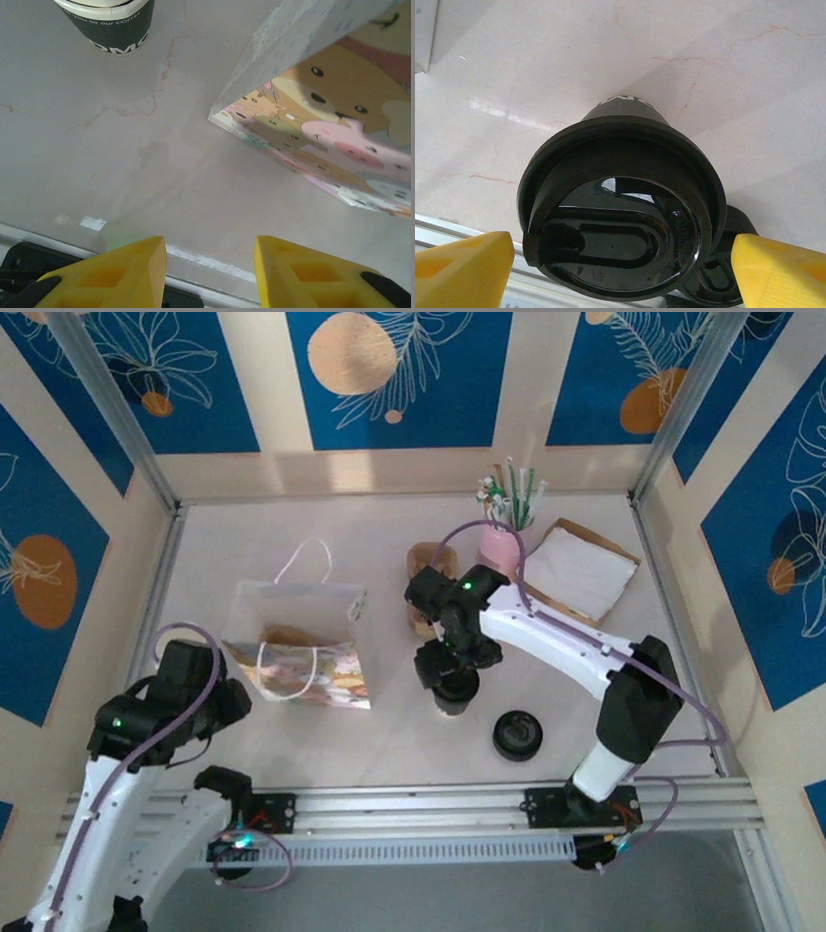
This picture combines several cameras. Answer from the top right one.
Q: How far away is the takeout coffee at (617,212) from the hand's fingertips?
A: roughly 1.4 cm
